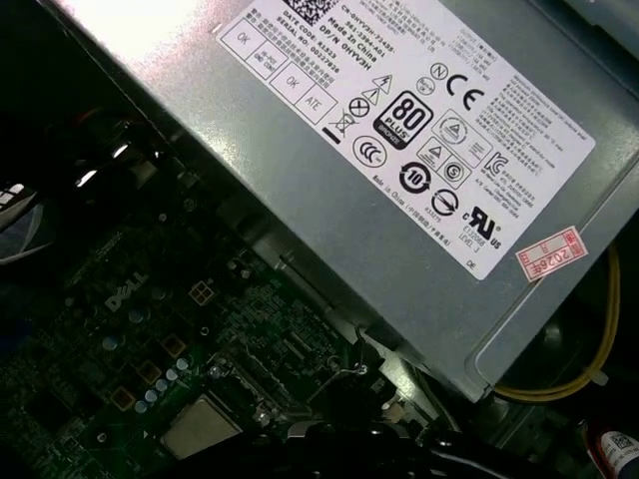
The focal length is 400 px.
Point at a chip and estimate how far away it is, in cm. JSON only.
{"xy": [201, 426], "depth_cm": 20.3}
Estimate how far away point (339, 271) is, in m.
0.082
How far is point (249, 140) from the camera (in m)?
0.084
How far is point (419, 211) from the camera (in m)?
0.084
